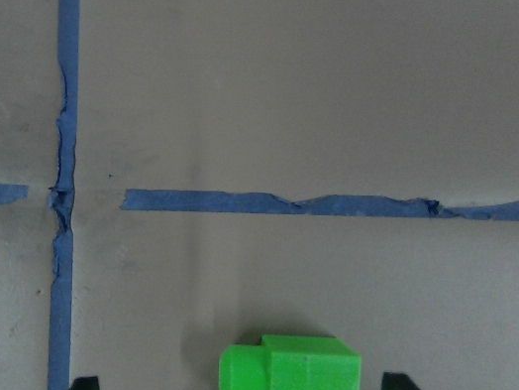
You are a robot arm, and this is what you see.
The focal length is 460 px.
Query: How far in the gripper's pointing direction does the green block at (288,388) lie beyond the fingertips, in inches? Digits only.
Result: 1.1
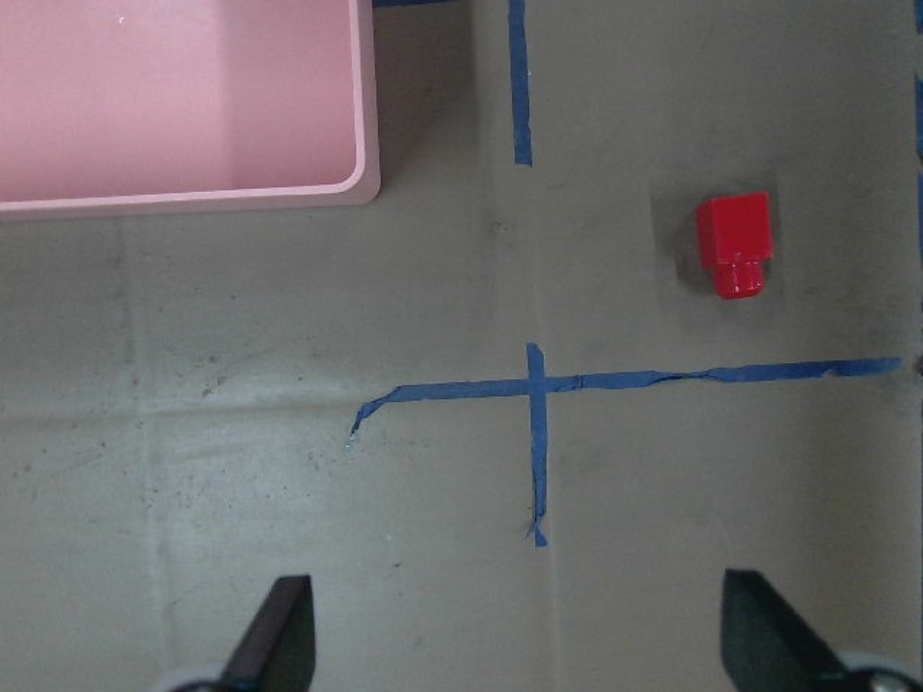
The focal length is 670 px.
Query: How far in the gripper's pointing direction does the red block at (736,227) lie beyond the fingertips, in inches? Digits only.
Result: 8.8
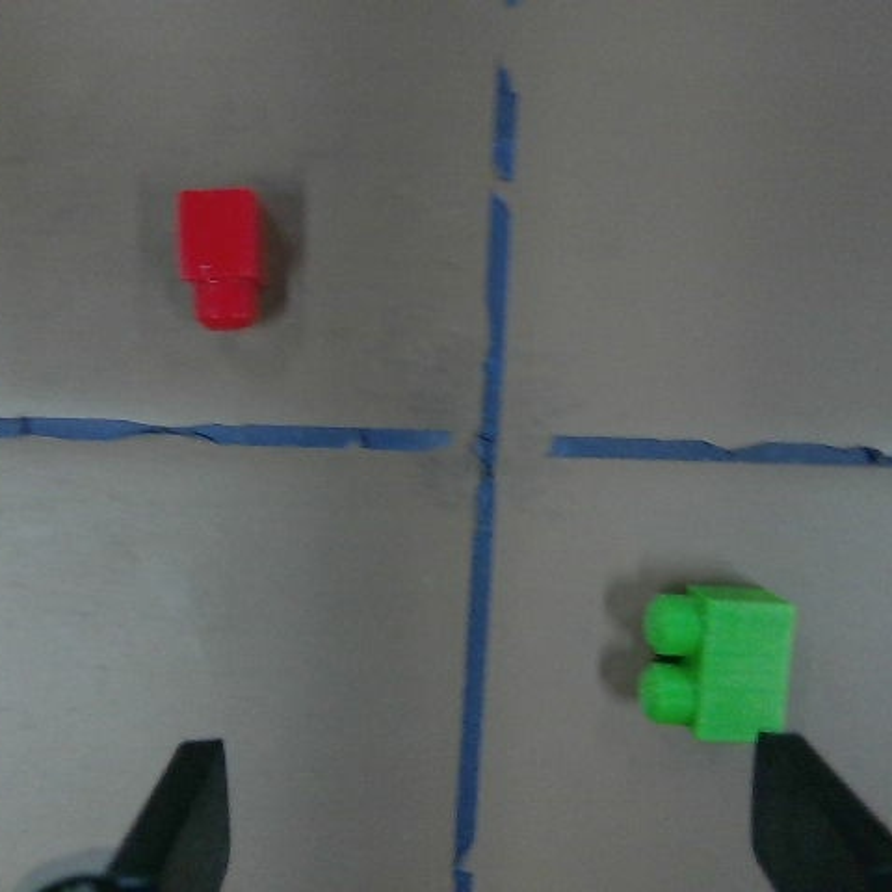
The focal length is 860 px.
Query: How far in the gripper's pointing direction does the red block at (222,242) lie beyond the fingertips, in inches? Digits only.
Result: 8.4
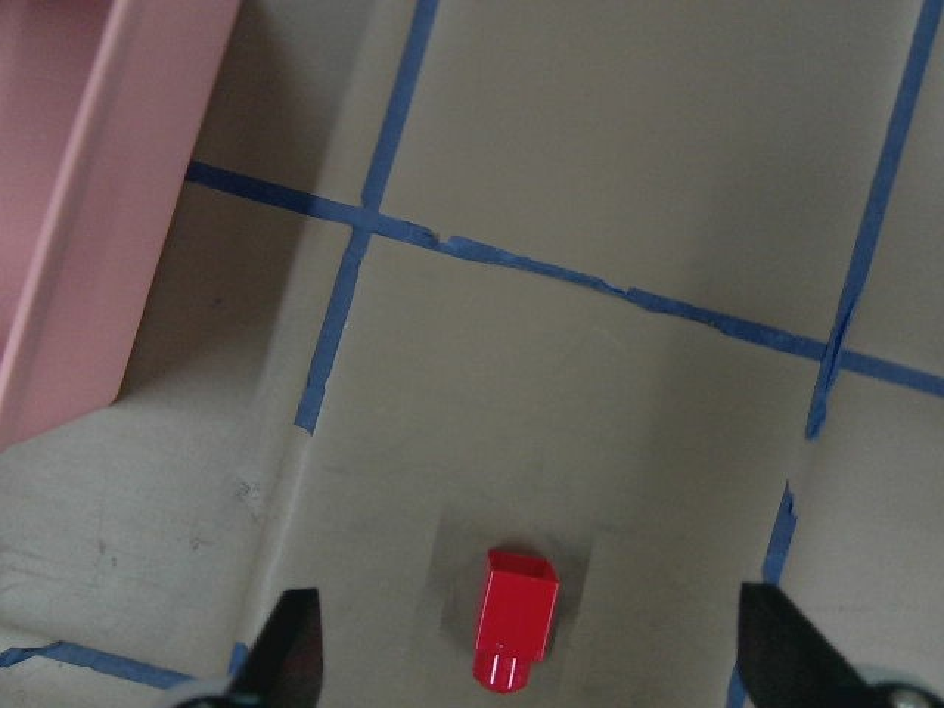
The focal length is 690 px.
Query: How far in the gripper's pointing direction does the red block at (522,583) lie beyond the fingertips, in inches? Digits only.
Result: 5.1
